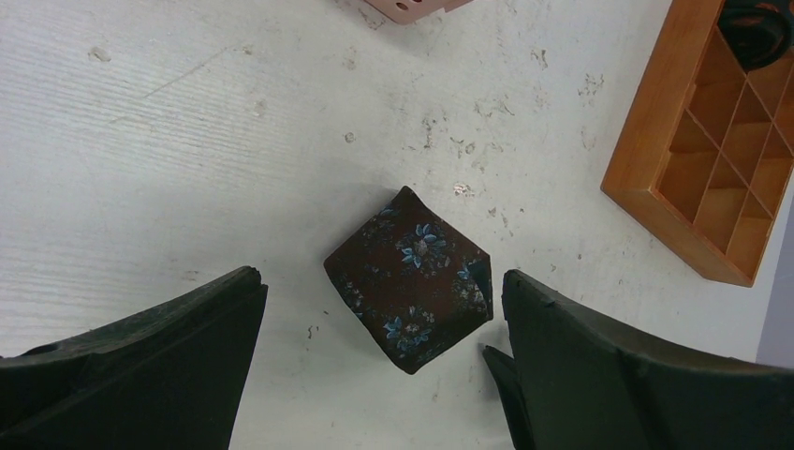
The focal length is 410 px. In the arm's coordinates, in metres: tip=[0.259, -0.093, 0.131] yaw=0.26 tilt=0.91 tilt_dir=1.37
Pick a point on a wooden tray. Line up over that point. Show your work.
Wooden tray: pixel (698, 172)
Spot straight below the gripper: (291, 239)
Offset right in the picture ≈ 0.406 m
Offset up in the picture ≈ 0.053 m
Picture right, in the arm's axes = (cos(yaw), sin(yaw)) = (cos(0.26), sin(0.26)) = (0.966, 0.257)
Picture up, in the arm's axes = (-sin(yaw), cos(yaw)) = (-0.257, 0.966)
Move = offset right × picture right + offset up × picture up = 0.406 × (0.966, 0.257) + 0.053 × (-0.257, 0.966) = (0.379, 0.156) m
New position = tip + move = (0.259, -0.093) + (0.379, 0.156) = (0.638, 0.063) m
Distance to move = √(0.379² + 0.156²) = 0.410 m
Lined up before moving (within 0.02 m)? 0.410 ≥ 0.02, so no
